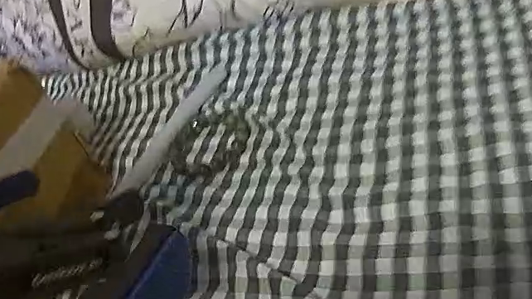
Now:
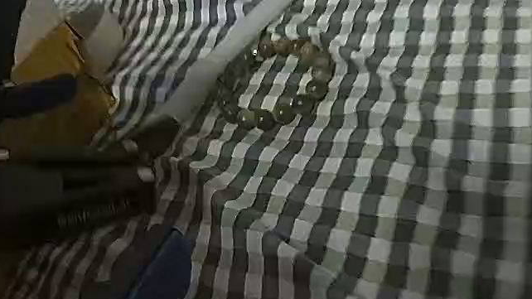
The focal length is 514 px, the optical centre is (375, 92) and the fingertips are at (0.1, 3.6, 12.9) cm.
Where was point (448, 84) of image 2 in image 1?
[325, 133]
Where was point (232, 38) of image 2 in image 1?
[177, 116]
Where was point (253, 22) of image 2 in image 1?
[191, 103]
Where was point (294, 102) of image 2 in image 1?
[224, 156]
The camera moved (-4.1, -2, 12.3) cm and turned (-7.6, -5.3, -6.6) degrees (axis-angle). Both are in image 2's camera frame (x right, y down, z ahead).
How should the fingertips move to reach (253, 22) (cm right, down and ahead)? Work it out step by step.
In image 1: (191, 103)
Lens distortion: small
Corrected for the turn = (191, 103) rotated by (7.6, 5.3, 6.6) degrees = (246, 17)
Shift in x = 246 - 253 = -7 px, too small to triangulate
Depth ≈ 33.9 cm
Right of the camera ≈ -8.3 cm
Down from the camera ≈ -4.8 cm
Offset = (right, down, depth) - fingertips = (-8.3, -4.8, 33.9) - (0.1, 3.6, 12.9) = (-8.4, -8.4, 21.0) cm
If I closed now, would that point be between the fingertips? no
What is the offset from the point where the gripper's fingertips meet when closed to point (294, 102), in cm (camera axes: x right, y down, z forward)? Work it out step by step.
In image 1: (224, 156)
Lens distortion: too large to triangulate
Depth ≈ 28.6 cm
Right of the camera = (x - centre x) · depth / focal length = (294 - 375) · 28.6 / 514 = -4.5 cm
Down from the camera = (y - centre y) · depth / focal length = (102 - 92) · 28.6 / 514 = 0.6 cm
Offset = (right, down, depth) - fingertips = (-4.5, 0.6, 28.6) - (0.1, 3.6, 12.9) = (-4.6, -3.0, 15.7) cm
If I closed now, would that point be between the fingertips? no
